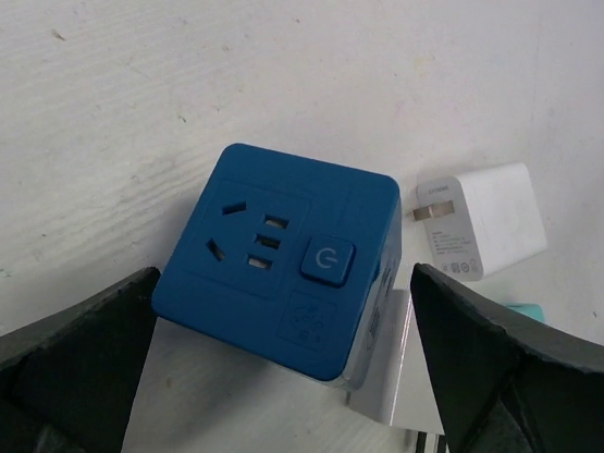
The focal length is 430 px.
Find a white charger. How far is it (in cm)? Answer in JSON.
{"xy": [479, 215], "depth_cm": 20.7}
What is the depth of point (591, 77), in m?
0.34
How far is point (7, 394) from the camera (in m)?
0.07
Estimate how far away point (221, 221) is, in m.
0.13
